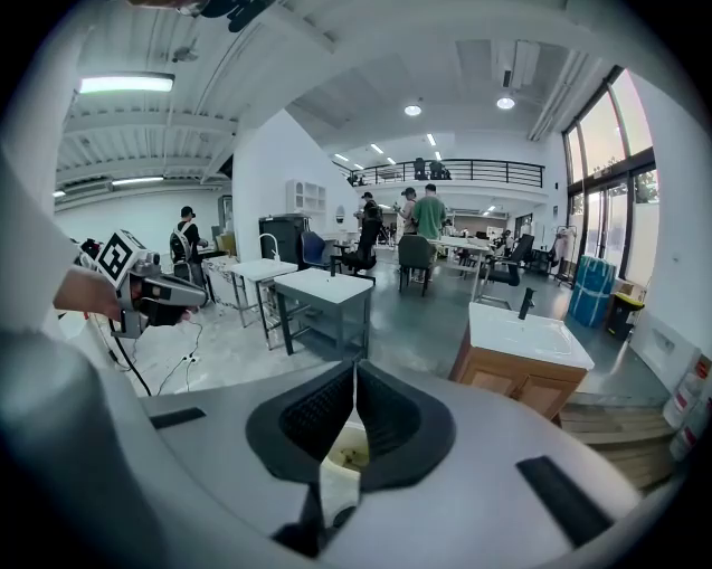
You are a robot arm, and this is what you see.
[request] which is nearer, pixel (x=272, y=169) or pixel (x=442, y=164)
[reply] Of the two, pixel (x=272, y=169) and pixel (x=442, y=164), the one nearest the camera is pixel (x=272, y=169).
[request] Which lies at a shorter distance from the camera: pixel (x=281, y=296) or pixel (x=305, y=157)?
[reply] In this photo, of pixel (x=281, y=296) and pixel (x=305, y=157), the one closer to the camera is pixel (x=281, y=296).
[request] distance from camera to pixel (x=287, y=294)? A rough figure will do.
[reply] The depth of pixel (x=287, y=294) is 1.2 metres.
